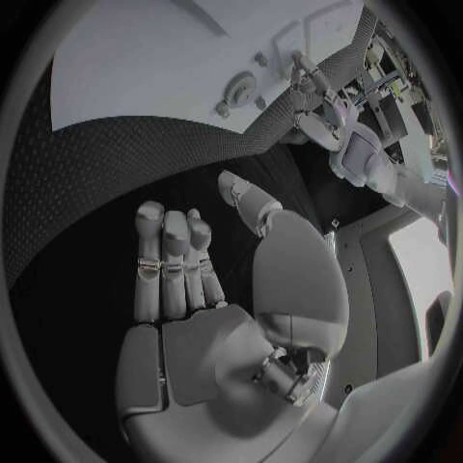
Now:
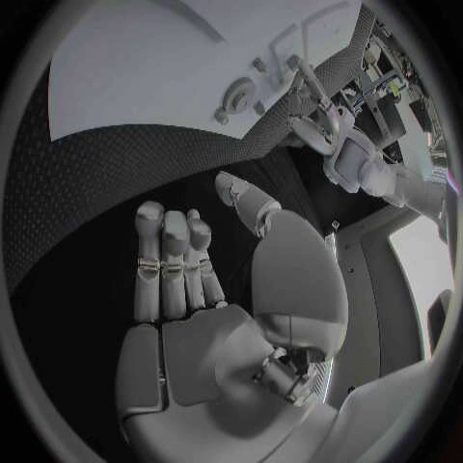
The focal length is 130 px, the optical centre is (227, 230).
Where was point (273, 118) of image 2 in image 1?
[274, 113]
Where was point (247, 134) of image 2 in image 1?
[248, 129]
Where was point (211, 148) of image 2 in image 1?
[212, 142]
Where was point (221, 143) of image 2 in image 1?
[222, 137]
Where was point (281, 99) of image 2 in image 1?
[282, 95]
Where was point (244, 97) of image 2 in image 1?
[245, 92]
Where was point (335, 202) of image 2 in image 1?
[335, 200]
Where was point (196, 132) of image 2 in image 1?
[197, 125]
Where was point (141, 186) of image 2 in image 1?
[141, 179]
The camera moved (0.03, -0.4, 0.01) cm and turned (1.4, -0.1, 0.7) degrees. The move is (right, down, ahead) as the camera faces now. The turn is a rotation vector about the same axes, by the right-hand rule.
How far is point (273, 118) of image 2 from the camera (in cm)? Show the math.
In image 1: (274, 113)
Lens distortion: too large to triangulate
Estimated depth: about 33.3 cm
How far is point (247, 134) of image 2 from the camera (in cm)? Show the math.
In image 1: (248, 129)
Lens distortion: too large to triangulate
Estimated depth: about 34.2 cm
